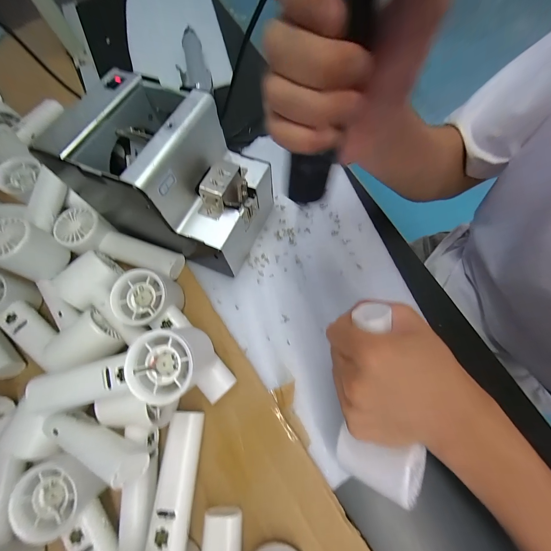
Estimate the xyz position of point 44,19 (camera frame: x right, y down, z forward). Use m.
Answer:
(-0.423, -0.470, 0.459)

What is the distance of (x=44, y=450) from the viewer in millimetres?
231

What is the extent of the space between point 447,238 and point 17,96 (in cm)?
114.3

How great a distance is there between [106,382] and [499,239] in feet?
1.427

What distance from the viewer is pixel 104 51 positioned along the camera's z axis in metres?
0.719

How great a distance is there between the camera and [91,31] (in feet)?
2.188

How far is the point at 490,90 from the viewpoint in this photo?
27.1 centimetres

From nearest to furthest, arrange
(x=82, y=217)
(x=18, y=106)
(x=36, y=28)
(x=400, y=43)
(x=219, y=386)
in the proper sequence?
1. (x=400, y=43)
2. (x=219, y=386)
3. (x=82, y=217)
4. (x=36, y=28)
5. (x=18, y=106)

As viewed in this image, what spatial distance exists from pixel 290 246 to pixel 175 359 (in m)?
0.195

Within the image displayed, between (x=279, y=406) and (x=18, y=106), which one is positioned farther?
(x=18, y=106)

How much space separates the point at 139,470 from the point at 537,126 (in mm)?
470

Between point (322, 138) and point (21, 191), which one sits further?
point (21, 191)

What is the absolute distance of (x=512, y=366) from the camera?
340 millimetres

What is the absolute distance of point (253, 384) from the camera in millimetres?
269

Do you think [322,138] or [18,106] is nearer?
[322,138]

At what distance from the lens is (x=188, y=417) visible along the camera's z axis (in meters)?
0.245

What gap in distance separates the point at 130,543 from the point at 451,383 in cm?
30.8

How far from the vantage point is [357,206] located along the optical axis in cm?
34.3

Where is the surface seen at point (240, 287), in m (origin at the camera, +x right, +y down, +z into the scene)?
(-0.044, 0.015, 0.315)

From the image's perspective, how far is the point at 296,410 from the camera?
0.260 meters

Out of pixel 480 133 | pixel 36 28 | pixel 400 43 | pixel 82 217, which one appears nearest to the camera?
pixel 400 43

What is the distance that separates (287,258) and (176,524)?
10.89 inches

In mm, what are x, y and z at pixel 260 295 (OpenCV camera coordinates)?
(-19, 25, 312)
